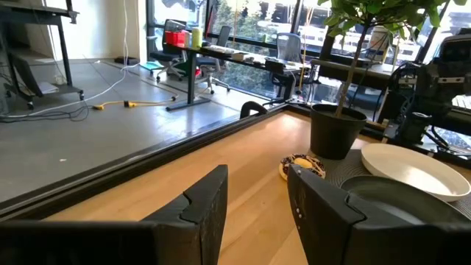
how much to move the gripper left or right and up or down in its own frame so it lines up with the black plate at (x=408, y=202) right by 27.8 cm, then down by 18.9 cm
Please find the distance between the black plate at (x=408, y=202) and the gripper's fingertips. 41.4 cm
